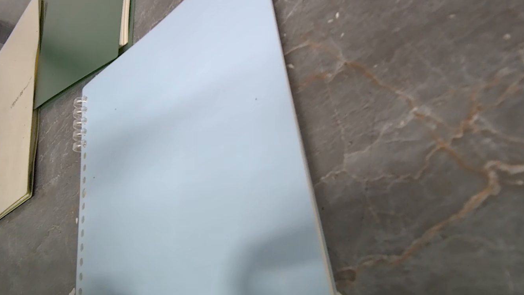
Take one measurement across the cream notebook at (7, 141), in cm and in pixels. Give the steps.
Actual size ≈ 26.9 cm
Opposite edges: (1, 217), (19, 18)
Size in the image = √((19 - 1)² + (217 - 18)²) = 200 px
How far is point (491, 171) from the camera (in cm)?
8.2
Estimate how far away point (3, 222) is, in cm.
32.8
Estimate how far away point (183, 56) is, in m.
0.168
